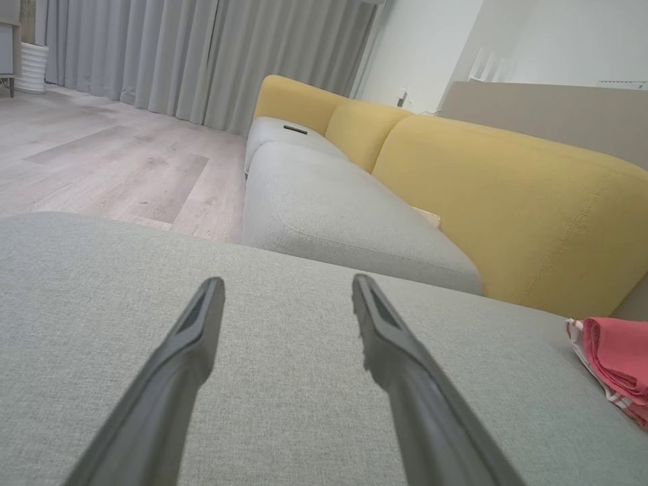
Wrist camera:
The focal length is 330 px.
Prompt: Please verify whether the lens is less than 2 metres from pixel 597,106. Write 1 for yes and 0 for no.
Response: 1

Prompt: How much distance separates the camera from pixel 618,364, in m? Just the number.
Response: 0.422

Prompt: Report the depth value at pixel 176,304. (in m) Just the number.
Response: 0.292

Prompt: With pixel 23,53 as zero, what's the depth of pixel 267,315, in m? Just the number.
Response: -1.885

